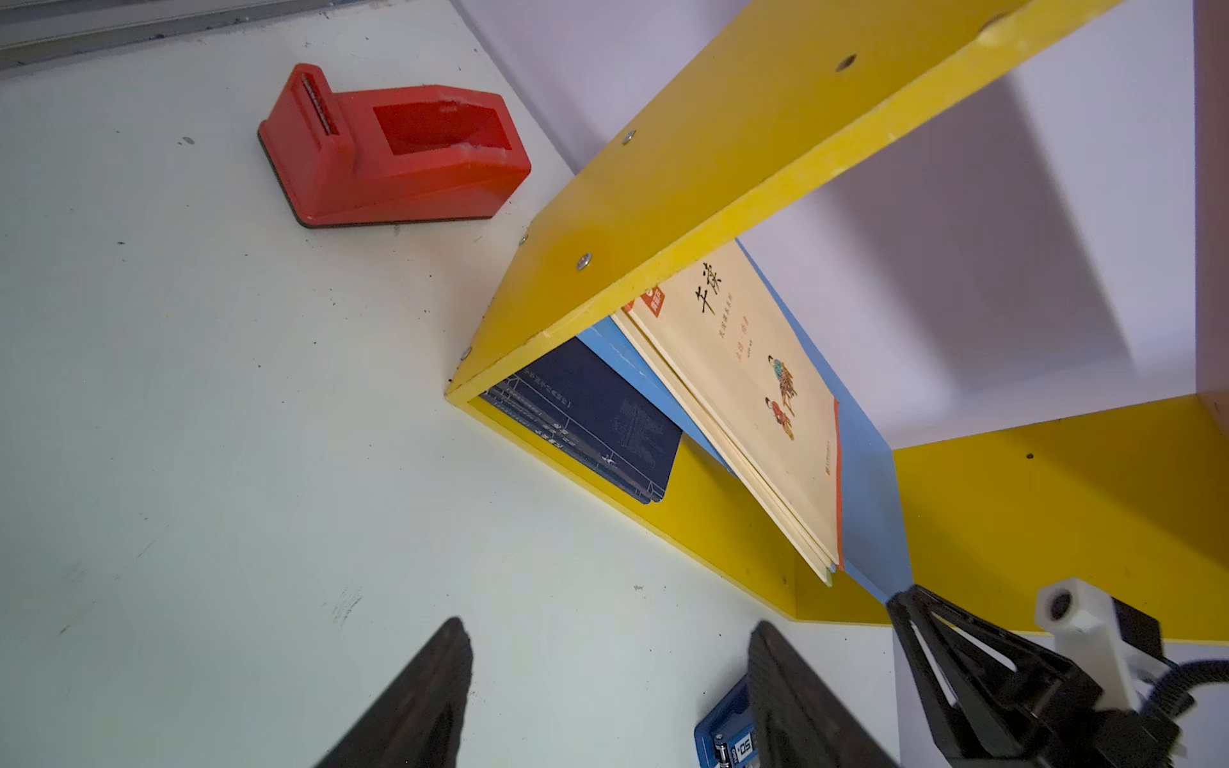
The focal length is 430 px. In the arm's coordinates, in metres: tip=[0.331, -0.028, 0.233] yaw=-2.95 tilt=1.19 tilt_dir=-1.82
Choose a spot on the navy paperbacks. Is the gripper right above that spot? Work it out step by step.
Navy paperbacks: at (599, 418)
Where the gripper would land: (309, 649)
Error right in the image ≈ 0.149 m
Error up in the image ≈ 0.159 m
Image right, in the arm's axes = (cos(yaw), sin(yaw)) = (cos(-2.95), sin(-2.95)) = (-0.982, -0.190)
Image up, in the arm's axes = (-sin(yaw), cos(yaw)) = (0.190, -0.982)
Move = error right × image right + error up × image up = 0.149 × (-0.982, -0.190) + 0.159 × (0.190, -0.982) = (-0.116, -0.184) m
New position = tip + move = (0.331, -0.028) + (-0.116, -0.184) = (0.215, -0.212) m
Distance to move = √((-0.116)² + (-0.184)²) = 0.218 m
Lined up (within 0.02 m)? 0.218 ≥ 0.02, so no
